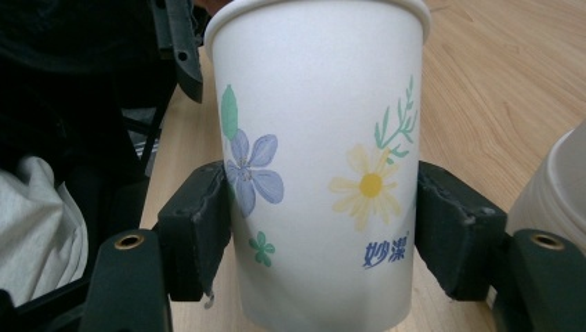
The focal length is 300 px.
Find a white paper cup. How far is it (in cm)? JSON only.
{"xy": [315, 60], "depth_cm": 6.7}
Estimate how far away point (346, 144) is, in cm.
7.0
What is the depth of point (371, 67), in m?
0.07
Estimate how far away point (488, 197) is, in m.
0.22
